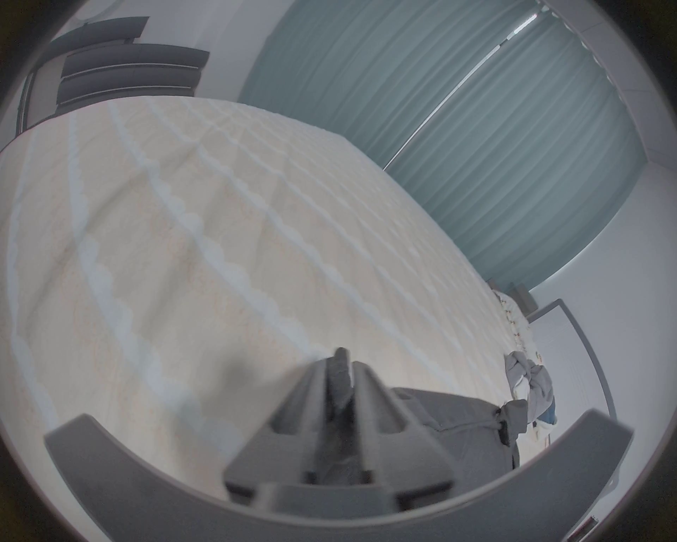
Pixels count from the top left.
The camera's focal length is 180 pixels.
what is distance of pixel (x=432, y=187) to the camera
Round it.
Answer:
46 in
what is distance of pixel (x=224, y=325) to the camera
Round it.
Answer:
4 in
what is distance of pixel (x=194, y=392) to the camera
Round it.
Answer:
3 in
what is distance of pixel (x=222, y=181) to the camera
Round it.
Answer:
6 in
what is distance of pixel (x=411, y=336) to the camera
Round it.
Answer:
8 in
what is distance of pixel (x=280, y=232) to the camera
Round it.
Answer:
7 in
